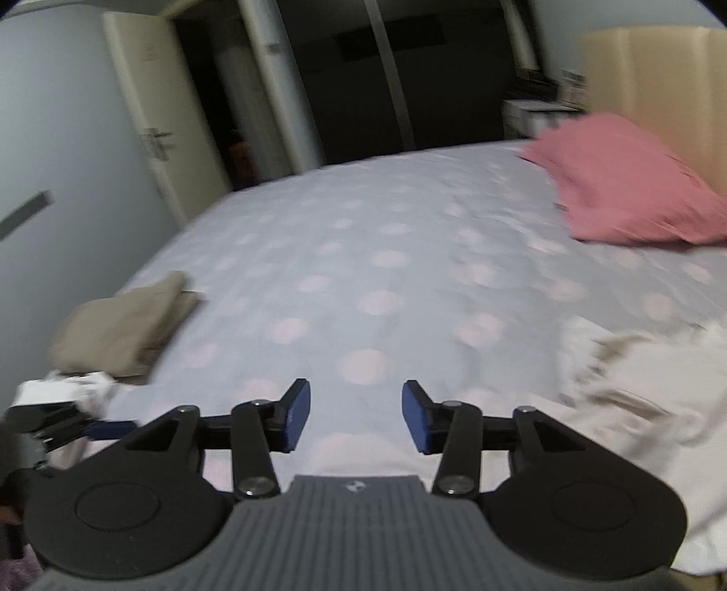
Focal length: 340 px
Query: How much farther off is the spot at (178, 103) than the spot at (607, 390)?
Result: That's about 67.2 inches.
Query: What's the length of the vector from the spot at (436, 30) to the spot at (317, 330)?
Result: Somewhere around 85.8 inches.
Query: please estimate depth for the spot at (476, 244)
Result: It's 26.7 inches away.
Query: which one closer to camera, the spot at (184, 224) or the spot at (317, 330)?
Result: The spot at (317, 330), I think.
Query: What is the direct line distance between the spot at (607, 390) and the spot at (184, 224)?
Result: They're about 94.3 inches apart.
